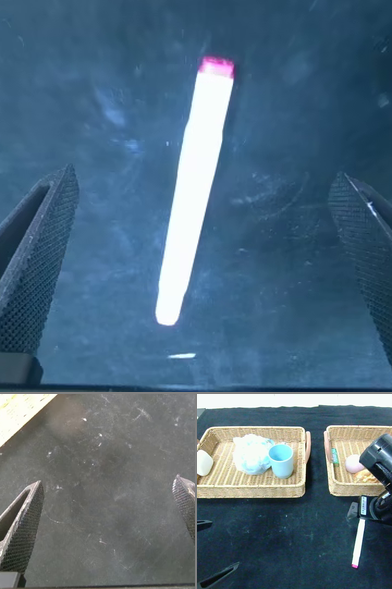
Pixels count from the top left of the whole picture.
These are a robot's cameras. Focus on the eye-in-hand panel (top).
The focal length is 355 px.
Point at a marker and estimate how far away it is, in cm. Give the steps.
Location: (193, 186)
Opposite edges: (174, 187), (209, 195)
Span in the image = sqrt((209 - 174)^2 + (195 - 187)^2) = 36 px
Actual span ≈ 1.7 cm
Depth = focal length * actual span / span in the image = 355 * 1.7 / 36 = 16.8 cm
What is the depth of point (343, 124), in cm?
15.5
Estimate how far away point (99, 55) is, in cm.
14.4
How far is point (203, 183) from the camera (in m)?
0.165
